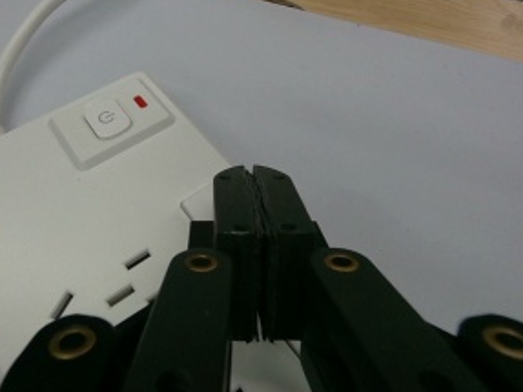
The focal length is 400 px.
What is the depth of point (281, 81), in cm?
18.7
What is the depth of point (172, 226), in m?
0.118
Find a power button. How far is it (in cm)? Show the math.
Location: (106, 117)
Edge pixels: (91, 128), (119, 108)
Apparent size = sqrt((119 - 91)**2 + (128 - 108)**2) = 34 px
Actual size ~ 1.2 cm
Distance from the camera = focal length * actual size / apparent size = 400 * 1.2 / 34 = 14.1 cm
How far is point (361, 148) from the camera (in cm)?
16.5
